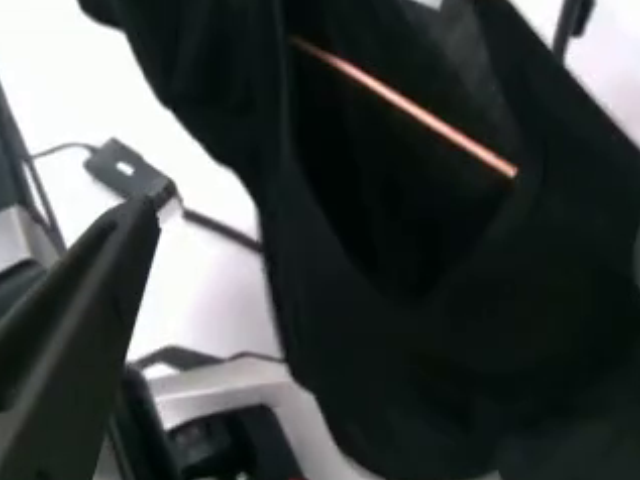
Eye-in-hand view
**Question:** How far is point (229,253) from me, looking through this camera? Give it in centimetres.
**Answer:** 133.3 centimetres

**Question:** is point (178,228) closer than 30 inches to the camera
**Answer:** no

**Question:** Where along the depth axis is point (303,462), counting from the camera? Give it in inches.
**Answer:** 36.8 inches

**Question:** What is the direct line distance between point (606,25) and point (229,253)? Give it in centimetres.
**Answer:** 100.9 centimetres

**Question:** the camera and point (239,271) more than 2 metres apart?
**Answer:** no

